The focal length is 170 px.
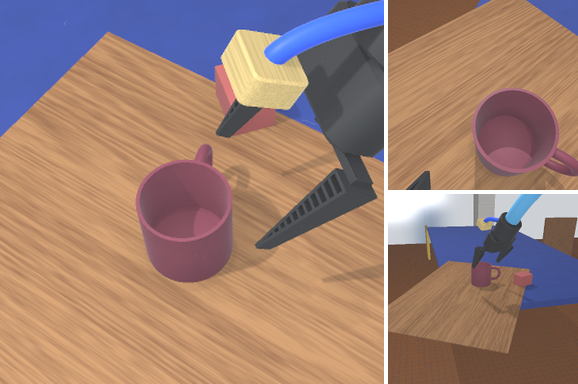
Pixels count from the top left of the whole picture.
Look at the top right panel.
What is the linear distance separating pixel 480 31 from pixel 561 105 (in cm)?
19.2

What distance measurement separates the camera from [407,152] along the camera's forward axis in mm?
217

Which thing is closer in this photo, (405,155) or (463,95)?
(405,155)

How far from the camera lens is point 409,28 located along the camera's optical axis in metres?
1.53

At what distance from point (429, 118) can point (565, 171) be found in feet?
0.58

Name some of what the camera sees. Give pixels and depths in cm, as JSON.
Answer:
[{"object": "mug", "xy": [519, 134], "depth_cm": 22.2}]

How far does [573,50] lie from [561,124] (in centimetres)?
14.4

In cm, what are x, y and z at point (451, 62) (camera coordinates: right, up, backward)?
(-5.1, 5.3, -28.2)

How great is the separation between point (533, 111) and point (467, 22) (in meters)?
0.22

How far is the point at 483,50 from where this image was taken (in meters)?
0.29

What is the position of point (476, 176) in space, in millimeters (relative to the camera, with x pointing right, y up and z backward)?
(-8, -97, -204)

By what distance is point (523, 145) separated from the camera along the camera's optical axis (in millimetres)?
215

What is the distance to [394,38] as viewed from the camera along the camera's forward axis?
148.0 cm

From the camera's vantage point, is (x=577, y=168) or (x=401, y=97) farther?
(x=401, y=97)

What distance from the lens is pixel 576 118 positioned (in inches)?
9.28

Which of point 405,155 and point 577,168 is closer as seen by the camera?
point 577,168

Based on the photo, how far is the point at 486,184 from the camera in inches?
7.85

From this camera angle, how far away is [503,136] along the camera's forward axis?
0.725 feet
